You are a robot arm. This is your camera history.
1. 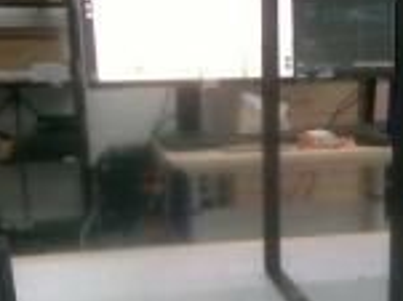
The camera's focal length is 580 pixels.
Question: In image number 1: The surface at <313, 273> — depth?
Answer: Estimated at 0.40m.

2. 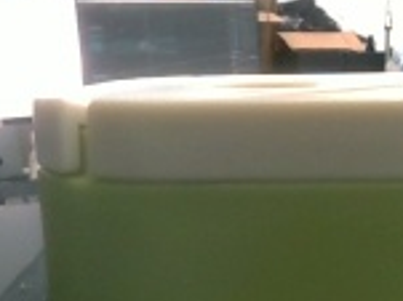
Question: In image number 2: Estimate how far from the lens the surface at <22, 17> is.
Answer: Depth: 1.62m.

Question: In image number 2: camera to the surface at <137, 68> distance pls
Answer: It's 1.70m away.

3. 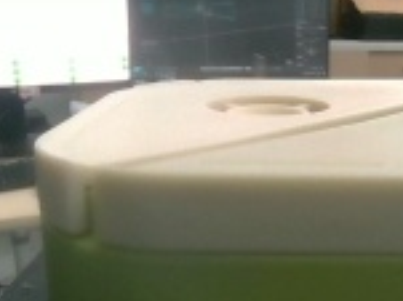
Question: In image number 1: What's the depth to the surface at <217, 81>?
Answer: It's roughly 1.71m from the lens.

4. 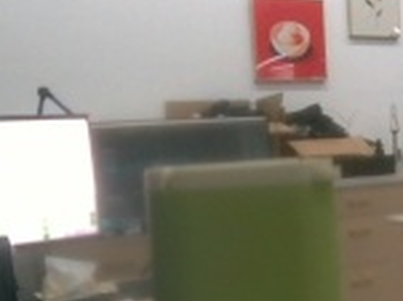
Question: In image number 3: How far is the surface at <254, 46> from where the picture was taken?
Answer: 1.55m, roughly.

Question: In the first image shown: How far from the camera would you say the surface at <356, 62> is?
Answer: About 1.70m.

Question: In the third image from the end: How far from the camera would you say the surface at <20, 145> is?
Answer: Somewhere near 1.72m.

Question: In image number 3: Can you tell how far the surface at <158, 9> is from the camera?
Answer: The surface at <158, 9> sits about 1.50m away.

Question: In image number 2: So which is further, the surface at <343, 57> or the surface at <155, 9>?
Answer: The surface at <343, 57> is more distant.

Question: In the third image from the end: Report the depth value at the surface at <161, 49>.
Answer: Looks like 1.72m.

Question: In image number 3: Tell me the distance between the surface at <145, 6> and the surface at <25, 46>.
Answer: 0.30m or so.

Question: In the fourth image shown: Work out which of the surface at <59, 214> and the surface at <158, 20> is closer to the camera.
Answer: Looks like the surface at <59, 214>.

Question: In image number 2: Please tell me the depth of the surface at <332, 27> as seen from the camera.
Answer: Roughly 3.24m.

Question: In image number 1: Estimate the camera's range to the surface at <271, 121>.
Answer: Around 0.39m.

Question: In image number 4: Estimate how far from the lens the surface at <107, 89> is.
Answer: Estimated at 3.08m.

